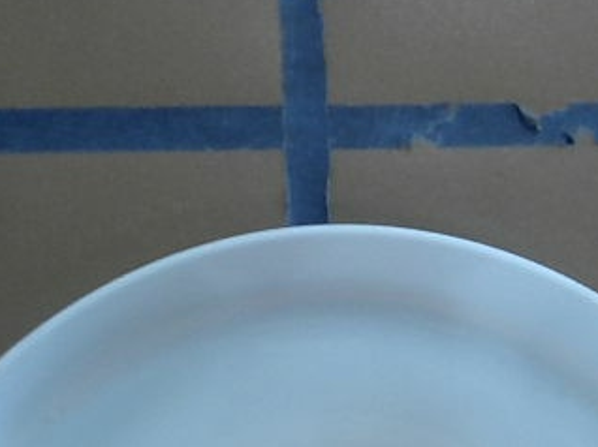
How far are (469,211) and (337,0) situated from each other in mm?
55

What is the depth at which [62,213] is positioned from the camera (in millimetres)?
180

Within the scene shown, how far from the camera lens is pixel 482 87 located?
0.193 m

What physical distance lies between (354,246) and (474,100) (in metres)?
0.049

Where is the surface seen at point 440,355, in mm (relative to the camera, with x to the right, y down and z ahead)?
(28, 27, 175)

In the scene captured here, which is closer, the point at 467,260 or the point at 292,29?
the point at 467,260

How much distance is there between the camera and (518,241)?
0.188m

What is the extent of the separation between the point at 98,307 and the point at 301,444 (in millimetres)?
49

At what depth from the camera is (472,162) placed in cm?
19.0

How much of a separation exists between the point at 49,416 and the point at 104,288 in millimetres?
26

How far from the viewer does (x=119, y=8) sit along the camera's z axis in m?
0.188

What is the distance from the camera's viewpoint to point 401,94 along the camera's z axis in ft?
0.627

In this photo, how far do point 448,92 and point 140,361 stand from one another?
0.088 metres

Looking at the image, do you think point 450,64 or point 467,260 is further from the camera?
point 450,64

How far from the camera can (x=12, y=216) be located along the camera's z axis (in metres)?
0.179

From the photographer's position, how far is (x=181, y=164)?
18.4 centimetres

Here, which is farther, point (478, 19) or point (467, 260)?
point (478, 19)

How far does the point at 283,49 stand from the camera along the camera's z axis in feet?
0.625

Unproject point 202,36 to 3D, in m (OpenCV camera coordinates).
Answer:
(-0.021, -0.041, 0.189)

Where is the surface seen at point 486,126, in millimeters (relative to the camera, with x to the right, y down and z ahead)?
(41, -21, 192)
